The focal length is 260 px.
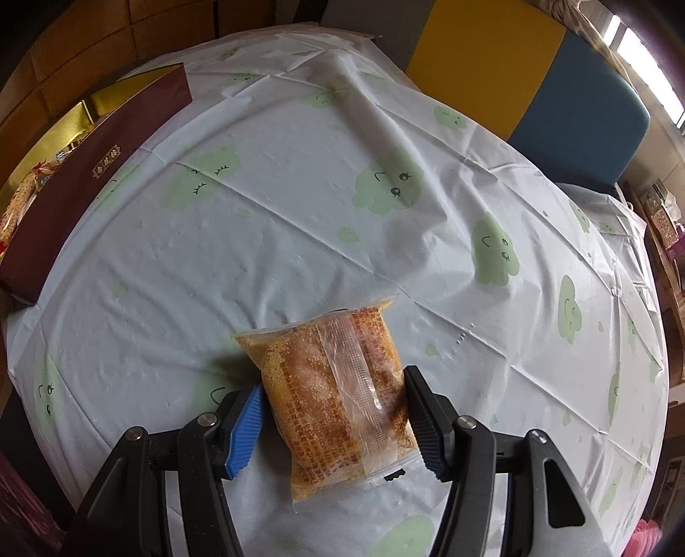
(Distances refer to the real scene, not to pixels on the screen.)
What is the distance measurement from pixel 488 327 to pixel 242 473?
0.153 metres

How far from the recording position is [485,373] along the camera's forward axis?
12.8 cm

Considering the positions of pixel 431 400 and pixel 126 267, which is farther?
pixel 126 267

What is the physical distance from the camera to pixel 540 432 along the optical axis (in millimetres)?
62

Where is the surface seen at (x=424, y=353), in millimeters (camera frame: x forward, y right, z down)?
(128, 45, 28)

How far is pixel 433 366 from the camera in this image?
126mm

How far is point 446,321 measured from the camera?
0.448 feet

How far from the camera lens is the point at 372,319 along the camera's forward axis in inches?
4.04

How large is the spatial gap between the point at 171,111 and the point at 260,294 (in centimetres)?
23.7

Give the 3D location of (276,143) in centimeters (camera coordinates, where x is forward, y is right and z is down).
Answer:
(17.0, -4.5, -11.7)

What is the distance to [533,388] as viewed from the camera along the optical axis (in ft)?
0.422

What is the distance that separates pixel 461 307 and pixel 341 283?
71mm

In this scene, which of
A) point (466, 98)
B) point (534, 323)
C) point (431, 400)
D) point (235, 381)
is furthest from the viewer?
point (466, 98)

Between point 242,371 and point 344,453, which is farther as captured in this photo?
point 242,371

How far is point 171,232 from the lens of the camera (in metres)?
0.132

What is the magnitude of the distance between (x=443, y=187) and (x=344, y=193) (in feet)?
0.263

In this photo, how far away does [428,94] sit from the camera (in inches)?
22.73
